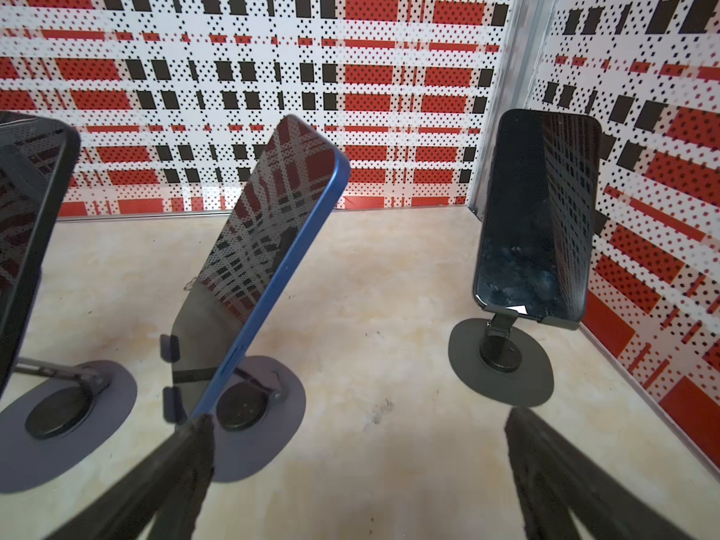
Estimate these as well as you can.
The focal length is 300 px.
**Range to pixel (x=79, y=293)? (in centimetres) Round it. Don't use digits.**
Thirty-one centimetres

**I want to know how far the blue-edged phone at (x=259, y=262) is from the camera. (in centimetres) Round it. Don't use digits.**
Thirteen centimetres

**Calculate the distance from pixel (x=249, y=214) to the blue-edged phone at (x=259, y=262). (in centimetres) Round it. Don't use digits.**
Three centimetres

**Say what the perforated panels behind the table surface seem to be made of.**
Probably painted metal

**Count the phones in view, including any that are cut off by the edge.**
Three phones

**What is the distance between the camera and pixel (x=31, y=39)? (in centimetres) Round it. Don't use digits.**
Thirty-five centimetres

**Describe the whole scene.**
Three phones sit on grey stands with rounded bases, spread over a cream, marbled surface. Perforated panels with a red, black and white pattern rise behind and to the right. Two dark gripper fingers reach in from the bottom edge.

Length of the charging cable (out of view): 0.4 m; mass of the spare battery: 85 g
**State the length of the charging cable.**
The charging cable is 0.4 m long.

